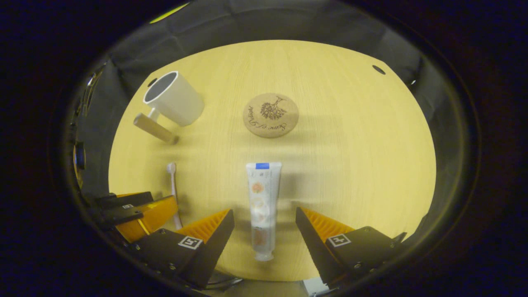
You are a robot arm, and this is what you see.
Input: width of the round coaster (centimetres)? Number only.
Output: 9.3
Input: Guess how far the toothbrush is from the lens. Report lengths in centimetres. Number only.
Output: 19.9
